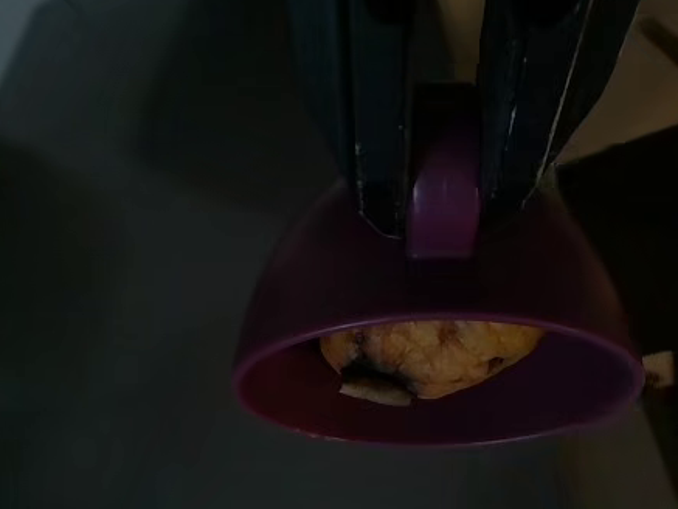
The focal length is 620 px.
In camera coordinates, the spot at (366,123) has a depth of 80 mm.
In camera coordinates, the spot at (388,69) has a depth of 74 mm.
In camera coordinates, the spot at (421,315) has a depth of 93 mm.
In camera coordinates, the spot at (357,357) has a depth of 161 mm.
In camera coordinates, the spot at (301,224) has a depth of 138 mm.
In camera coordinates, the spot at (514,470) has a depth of 259 mm.
